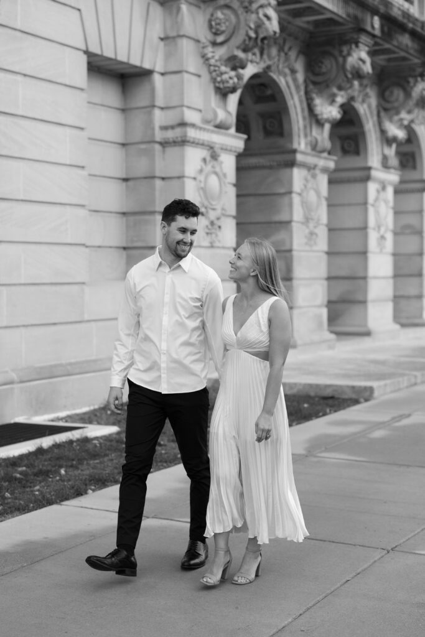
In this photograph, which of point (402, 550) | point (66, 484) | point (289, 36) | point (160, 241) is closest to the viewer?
point (402, 550)

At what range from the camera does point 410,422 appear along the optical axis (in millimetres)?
10148

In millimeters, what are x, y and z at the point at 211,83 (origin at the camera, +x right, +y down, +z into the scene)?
(-16, -3120, 13359)

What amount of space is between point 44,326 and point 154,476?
3546 millimetres

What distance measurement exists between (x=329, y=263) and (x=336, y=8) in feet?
17.4

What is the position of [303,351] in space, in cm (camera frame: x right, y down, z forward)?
(145, 53, 1605)

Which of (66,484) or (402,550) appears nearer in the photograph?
(402,550)

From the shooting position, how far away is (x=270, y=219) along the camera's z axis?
1645 centimetres

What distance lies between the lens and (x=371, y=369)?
45.5ft

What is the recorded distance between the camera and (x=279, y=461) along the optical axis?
509 centimetres

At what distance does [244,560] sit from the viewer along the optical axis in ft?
16.8

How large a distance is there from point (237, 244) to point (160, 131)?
5.06 meters

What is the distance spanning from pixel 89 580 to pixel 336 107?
12.7 meters

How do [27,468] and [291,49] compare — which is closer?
[27,468]

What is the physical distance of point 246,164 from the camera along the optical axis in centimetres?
1656

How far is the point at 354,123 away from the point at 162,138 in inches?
259

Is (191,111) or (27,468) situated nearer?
(27,468)

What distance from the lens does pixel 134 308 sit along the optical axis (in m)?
5.48

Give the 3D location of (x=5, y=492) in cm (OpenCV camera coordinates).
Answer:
(-146, 123, 711)

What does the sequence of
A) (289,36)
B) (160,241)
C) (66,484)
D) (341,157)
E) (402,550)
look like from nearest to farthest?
1. (402,550)
2. (66,484)
3. (160,241)
4. (289,36)
5. (341,157)

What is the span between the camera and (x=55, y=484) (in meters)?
7.37

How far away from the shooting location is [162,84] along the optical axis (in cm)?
1295

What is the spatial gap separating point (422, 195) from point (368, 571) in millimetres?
17224
